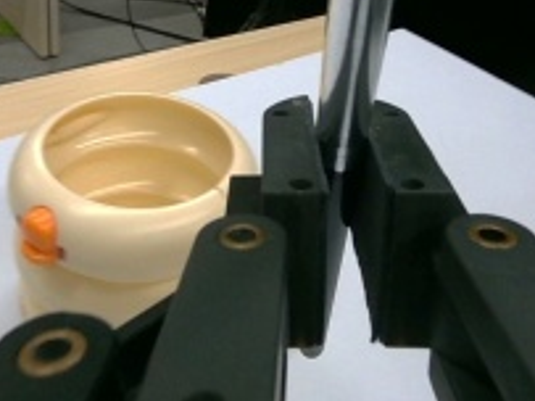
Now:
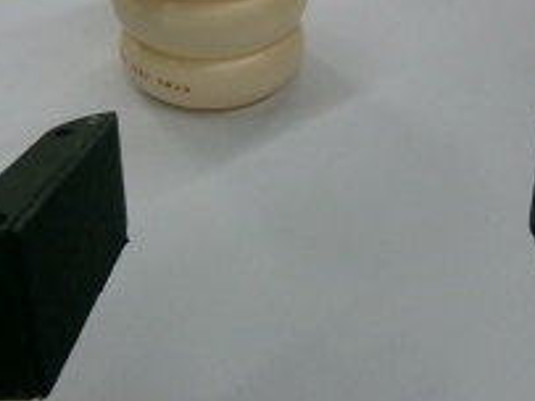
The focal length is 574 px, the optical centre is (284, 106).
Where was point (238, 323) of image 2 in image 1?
out of view
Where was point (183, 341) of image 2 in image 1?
out of view
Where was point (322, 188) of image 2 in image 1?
out of view
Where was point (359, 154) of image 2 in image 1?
out of view
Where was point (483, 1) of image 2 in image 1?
hidden
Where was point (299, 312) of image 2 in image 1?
out of view
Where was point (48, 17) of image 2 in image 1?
out of view
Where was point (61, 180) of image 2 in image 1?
on the gripper
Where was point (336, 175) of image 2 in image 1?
out of view
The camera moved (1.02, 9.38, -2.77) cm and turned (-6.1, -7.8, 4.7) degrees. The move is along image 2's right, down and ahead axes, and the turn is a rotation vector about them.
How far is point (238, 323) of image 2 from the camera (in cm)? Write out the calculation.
Same point in image 1: out of view, so can't triangulate
Depth ≈ 20.6 cm
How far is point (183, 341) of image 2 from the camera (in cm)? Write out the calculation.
Same point in image 1: out of view, so can't triangulate
Depth ≈ 19.9 cm
